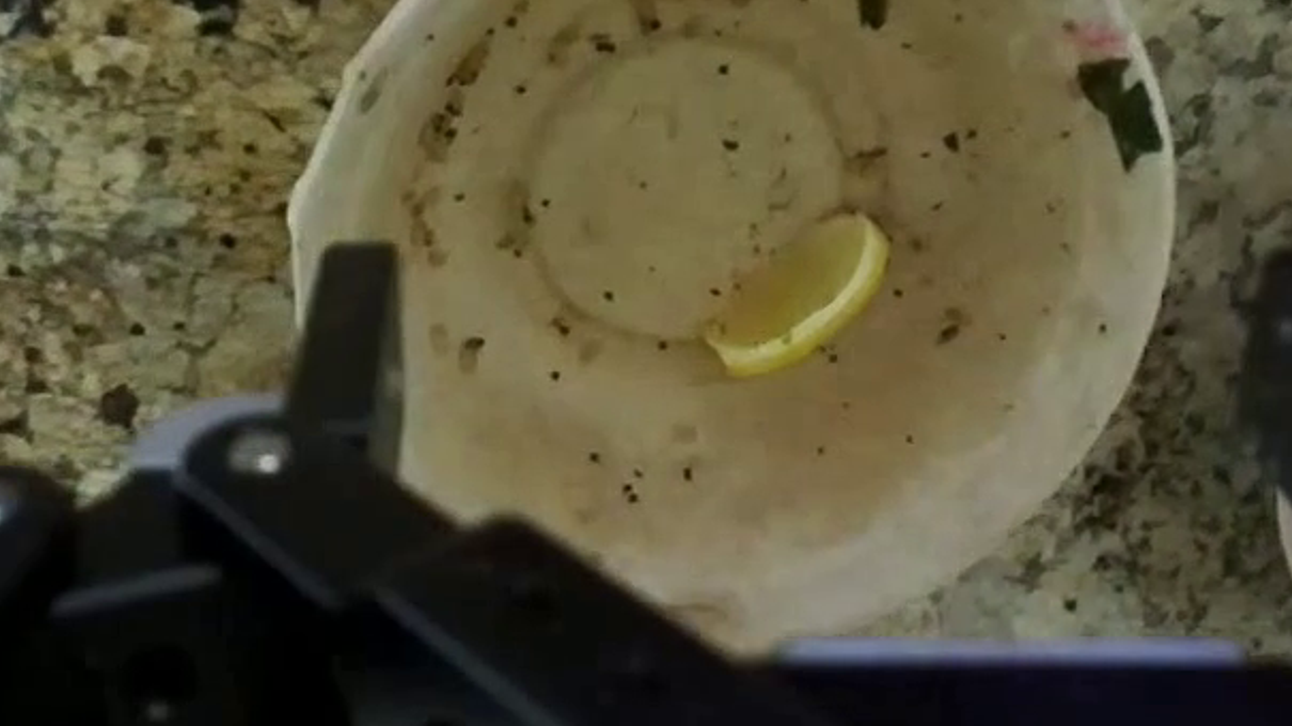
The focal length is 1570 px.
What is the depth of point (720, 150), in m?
0.40
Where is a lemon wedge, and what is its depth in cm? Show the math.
Location: (799, 293)
Endpoints: (722, 363), (882, 233)
Size in pixels = sqrt((882 - 722)^2 + (363 - 233)^2) = 206 px
Real size: about 5.4 cm
Depth = focal length * real size / size in pixels = 1570 * 5.4 / 206 = 41.2 cm
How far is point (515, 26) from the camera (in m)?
0.38
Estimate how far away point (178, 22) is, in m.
0.38
